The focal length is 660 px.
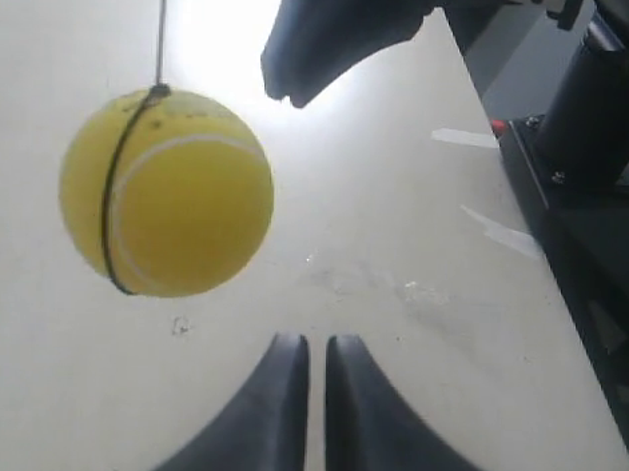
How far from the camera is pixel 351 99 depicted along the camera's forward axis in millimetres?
535

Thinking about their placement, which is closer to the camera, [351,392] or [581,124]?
[351,392]

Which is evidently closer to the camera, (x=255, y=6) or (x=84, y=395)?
(x=84, y=395)

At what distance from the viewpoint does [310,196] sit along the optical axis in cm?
42.9

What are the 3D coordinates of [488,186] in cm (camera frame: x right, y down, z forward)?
(12.6, -3.6, 47.6)

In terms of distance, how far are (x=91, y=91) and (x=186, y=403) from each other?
271 mm

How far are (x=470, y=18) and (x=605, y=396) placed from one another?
3.200 ft

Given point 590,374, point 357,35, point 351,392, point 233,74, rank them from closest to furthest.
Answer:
point 351,392
point 357,35
point 590,374
point 233,74

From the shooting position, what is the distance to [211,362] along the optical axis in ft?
1.047

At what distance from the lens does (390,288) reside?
379mm

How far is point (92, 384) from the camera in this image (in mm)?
299

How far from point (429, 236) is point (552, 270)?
0.273ft

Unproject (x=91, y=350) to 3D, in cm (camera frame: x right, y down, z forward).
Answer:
(-10.4, 5.4, 31.2)

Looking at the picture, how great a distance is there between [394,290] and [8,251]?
0.686 feet

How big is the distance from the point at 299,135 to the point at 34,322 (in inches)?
9.22

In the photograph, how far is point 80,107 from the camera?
458 millimetres

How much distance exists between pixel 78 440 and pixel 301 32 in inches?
7.47

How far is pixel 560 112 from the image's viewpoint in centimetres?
44.3

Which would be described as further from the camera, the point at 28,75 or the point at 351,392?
the point at 28,75

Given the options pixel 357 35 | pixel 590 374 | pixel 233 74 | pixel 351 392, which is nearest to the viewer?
pixel 351 392

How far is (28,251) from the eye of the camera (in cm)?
35.2

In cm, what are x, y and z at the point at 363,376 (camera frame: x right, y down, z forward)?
(0.7, 2.1, 9.8)

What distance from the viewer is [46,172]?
0.401 metres
